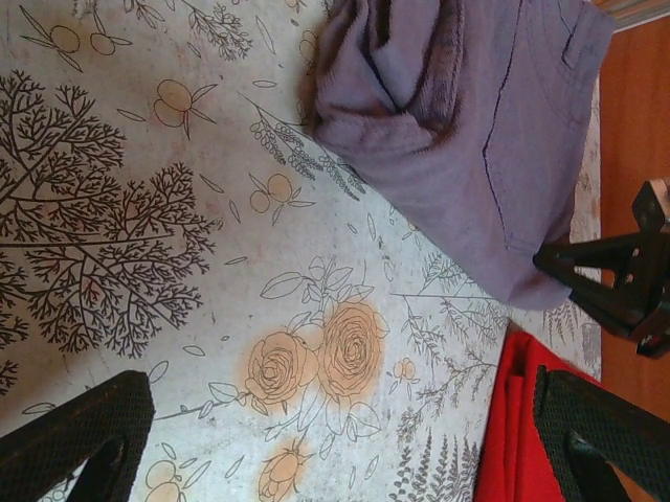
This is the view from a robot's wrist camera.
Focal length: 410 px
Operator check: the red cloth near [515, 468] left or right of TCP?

Going by the photo, right.

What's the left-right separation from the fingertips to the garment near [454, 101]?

Probably 51 mm right.

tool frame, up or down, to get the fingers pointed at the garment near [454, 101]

It's up in the gripper's frame.

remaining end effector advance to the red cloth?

Roughly 101 mm.

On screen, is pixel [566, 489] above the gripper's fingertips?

No.

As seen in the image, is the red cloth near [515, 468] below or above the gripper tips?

In the image, the red cloth near [515, 468] is below the gripper tips.

